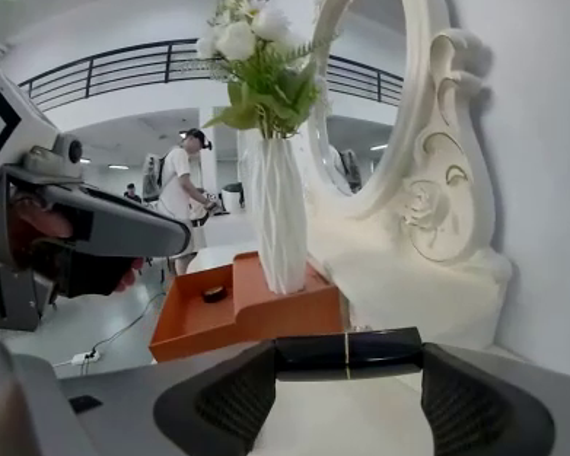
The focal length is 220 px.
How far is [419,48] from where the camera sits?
0.712 ft

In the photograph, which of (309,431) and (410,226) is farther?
(410,226)

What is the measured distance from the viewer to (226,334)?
260 millimetres

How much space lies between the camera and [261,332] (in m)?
0.269

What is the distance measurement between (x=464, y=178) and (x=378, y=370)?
0.240 meters

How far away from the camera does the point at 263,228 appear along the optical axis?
289 millimetres

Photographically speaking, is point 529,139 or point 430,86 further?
point 430,86

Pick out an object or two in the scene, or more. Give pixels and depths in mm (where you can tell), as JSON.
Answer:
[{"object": "orange box", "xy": [232, 305]}, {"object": "black makeup tube", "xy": [378, 348], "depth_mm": 85}]

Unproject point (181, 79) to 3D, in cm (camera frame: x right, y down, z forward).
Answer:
(-178.0, -234.1, 323.6)

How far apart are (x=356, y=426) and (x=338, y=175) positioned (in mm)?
588

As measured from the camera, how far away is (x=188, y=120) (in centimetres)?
369.2

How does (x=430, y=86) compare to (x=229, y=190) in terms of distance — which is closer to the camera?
(x=430, y=86)

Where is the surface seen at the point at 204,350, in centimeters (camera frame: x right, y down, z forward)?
(-10.5, 14.6, 25.5)

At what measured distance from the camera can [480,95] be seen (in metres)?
0.193

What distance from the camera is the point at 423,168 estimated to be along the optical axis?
0.853 feet

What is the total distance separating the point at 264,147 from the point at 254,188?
0.175 feet

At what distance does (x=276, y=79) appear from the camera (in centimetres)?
22.7

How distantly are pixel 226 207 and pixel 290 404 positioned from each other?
295.3 cm
